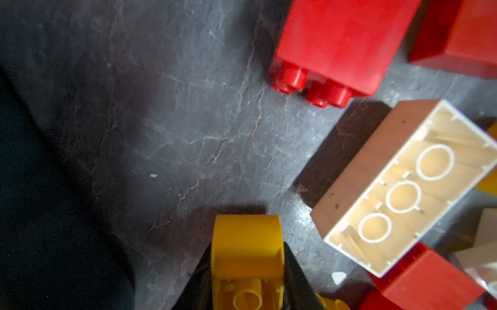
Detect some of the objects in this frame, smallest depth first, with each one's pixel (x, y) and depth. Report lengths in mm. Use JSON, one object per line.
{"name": "red toy brick", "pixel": [338, 51], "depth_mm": 50}
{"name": "white toy brick", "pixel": [425, 156], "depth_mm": 68}
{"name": "red toy brick", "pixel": [422, 279], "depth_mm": 85}

